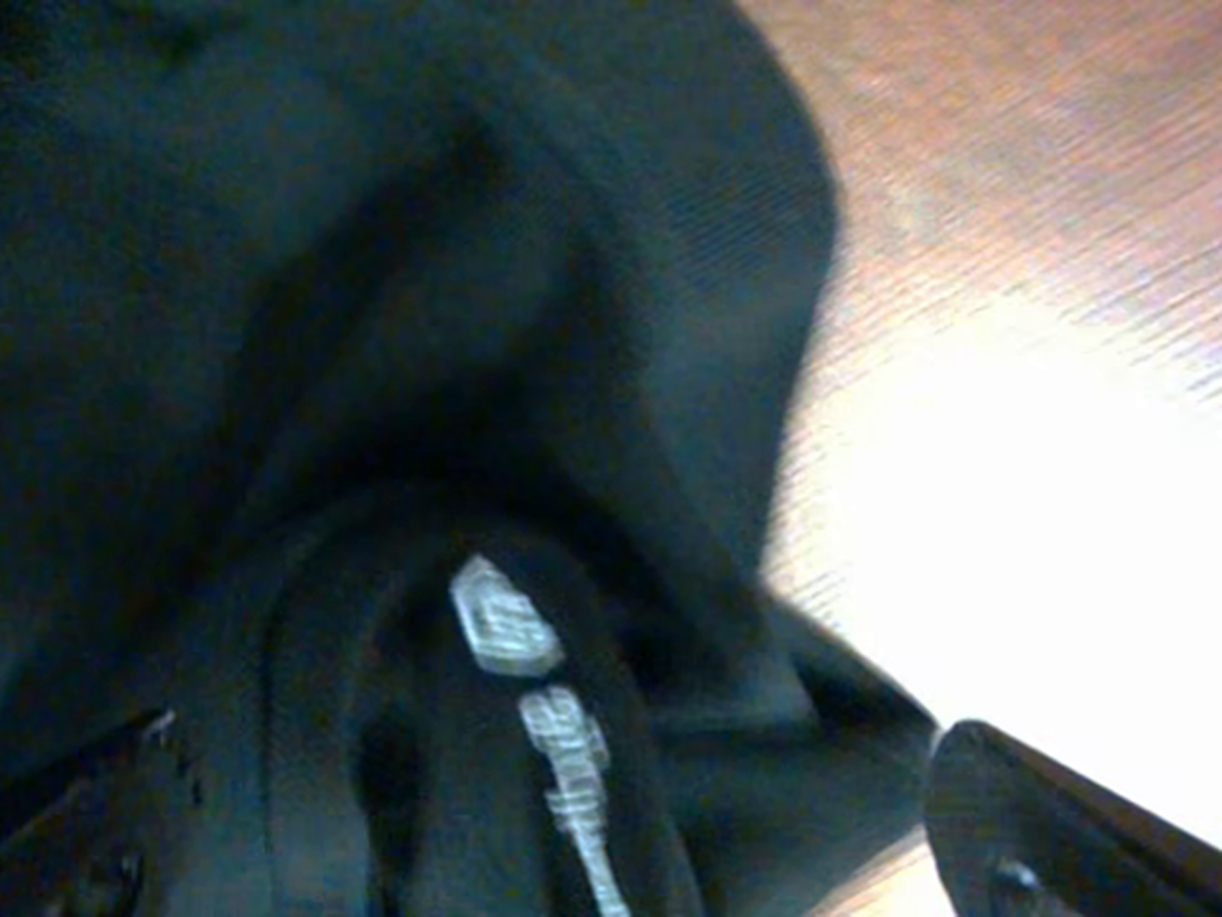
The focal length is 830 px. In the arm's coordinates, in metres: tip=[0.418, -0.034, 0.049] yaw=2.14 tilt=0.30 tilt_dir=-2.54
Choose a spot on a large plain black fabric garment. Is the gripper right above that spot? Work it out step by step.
Large plain black fabric garment: at (281, 319)
Going straight down, the gripper lands at: (563, 627)
Offset right in the picture: about -0.051 m
Offset up in the picture: about 0.052 m
Picture right, in the arm's axes = (cos(yaw), sin(yaw)) = (cos(2.14), sin(2.14)) = (-0.539, 0.842)
Picture up, in the arm's axes = (-sin(yaw), cos(yaw)) = (-0.842, -0.539)
Move = offset right * picture right + offset up * picture up = -0.051 * (-0.539, 0.842) + 0.052 * (-0.842, -0.539) = (-0.016, -0.071) m
Target = tip + move = (0.418, -0.034) + (-0.016, -0.071) = (0.402, -0.105) m
Length of the move = sqrt((-0.016)^2 + (-0.071)^2) = 0.073 m
Lined up (within 0.02 m)? 0.073 >= 0.02, so no
